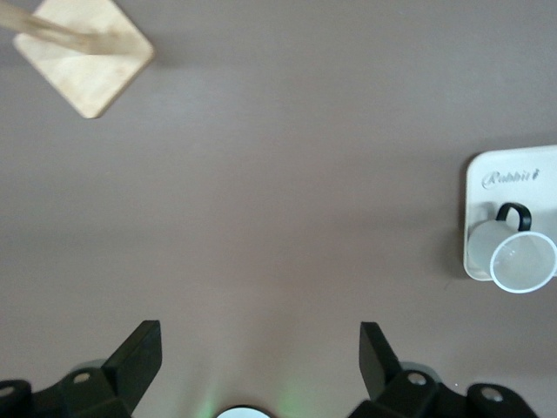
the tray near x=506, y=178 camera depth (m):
0.540
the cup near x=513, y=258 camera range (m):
0.565
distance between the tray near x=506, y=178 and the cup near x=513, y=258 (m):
0.138
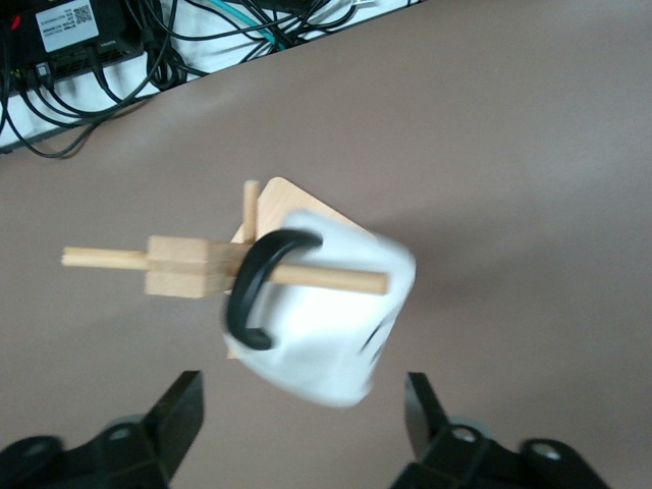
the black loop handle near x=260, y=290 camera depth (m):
0.185
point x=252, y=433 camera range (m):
0.500
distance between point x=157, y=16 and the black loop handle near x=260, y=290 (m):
0.531
